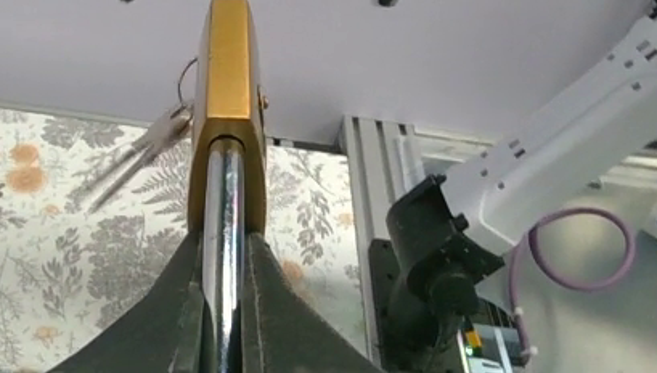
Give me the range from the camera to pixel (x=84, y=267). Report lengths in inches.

Depth: 24.2 inches.

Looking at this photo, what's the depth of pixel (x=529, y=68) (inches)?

It's 33.6 inches away.

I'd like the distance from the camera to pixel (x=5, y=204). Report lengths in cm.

It's about 64.5 centimetres away.

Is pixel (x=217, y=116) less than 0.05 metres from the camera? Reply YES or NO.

NO.

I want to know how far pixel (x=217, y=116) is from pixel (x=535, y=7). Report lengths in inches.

Straight line: 29.2 inches.

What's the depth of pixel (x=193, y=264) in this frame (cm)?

Its depth is about 11.8 centimetres.

